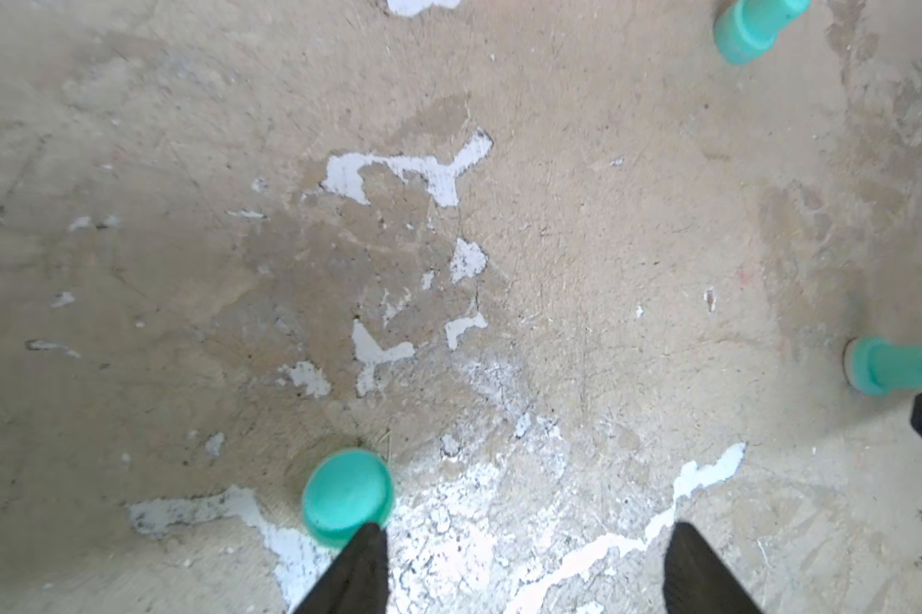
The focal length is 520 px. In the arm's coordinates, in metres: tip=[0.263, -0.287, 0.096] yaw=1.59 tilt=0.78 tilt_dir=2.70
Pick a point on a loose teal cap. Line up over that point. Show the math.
Loose teal cap: at (349, 497)
Going straight down, the gripper lands at: (430, 478)
Offset right in the image: about -0.026 m
Offset up in the image: about -0.003 m
Image right, in the arm's axes = (cos(yaw), sin(yaw)) = (cos(1.59), sin(1.59)) = (-0.019, 1.000)
Image up, in the arm's axes = (-sin(yaw), cos(yaw)) = (-1.000, -0.019)
Move = offset right * image right + offset up * image up = -0.026 * (-0.019, 1.000) + (-0.003) * (-1.000, -0.019) = (0.003, -0.026) m
New position = tip + move = (0.263, -0.287) + (0.003, -0.026) = (0.266, -0.313) m
Distance to move = sqrt(0.003^2 + (-0.026)^2) = 0.026 m
Already lined up (within 0.02 m)? 0.026 >= 0.02, so no
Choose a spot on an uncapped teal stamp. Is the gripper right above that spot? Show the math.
Uncapped teal stamp: at (889, 366)
Going straight down, the gripper lands at: (430, 478)
Offset right in the image: about 0.206 m
Offset up in the image: about 0.034 m
Image right, in the arm's axes = (cos(yaw), sin(yaw)) = (cos(1.59), sin(1.59)) = (-0.019, 1.000)
Image up, in the arm's axes = (-sin(yaw), cos(yaw)) = (-1.000, -0.019)
Move = offset right * image right + offset up * image up = 0.206 * (-0.019, 1.000) + 0.034 * (-1.000, -0.019) = (-0.038, 0.205) m
New position = tip + move = (0.263, -0.287) + (-0.038, 0.205) = (0.225, -0.082) m
Distance to move = sqrt((-0.038)^2 + 0.205^2) = 0.208 m
Lined up (within 0.02 m)? 0.208 >= 0.02, so no
